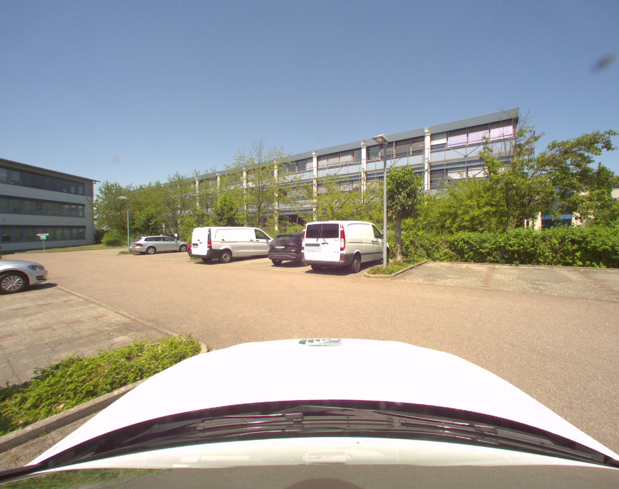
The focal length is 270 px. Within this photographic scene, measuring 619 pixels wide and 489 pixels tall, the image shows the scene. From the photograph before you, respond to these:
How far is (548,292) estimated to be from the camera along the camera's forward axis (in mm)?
5983

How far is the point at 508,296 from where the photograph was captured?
578 centimetres

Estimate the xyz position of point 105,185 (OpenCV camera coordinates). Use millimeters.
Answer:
(-25716, -7423, 34283)

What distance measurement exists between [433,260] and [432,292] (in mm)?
6382

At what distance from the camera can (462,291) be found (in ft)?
20.9

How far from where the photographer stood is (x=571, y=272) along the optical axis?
27.8 ft

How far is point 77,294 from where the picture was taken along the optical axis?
7.65 meters

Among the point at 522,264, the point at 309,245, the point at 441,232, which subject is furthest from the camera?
the point at 441,232

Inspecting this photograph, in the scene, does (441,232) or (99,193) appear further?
(99,193)

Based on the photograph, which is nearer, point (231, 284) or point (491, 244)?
point (231, 284)

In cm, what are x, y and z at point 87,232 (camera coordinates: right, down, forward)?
(-3351, -178, 4123)

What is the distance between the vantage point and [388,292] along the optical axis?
6.49 m

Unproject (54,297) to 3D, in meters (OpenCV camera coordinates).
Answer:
(-6.80, 1.39, 7.36)

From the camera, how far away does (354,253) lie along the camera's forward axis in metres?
9.88

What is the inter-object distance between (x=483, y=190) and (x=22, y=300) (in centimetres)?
1669

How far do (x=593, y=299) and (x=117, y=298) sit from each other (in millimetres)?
10868

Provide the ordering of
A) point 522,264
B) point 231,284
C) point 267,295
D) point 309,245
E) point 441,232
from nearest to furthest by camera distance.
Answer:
1. point 267,295
2. point 231,284
3. point 309,245
4. point 522,264
5. point 441,232

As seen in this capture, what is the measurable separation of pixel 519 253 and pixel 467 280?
183 inches

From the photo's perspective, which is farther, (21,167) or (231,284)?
(21,167)

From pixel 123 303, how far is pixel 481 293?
328 inches

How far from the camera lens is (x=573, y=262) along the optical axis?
9413 millimetres

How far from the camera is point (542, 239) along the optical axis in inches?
391

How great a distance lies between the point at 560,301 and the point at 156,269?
13.9 m
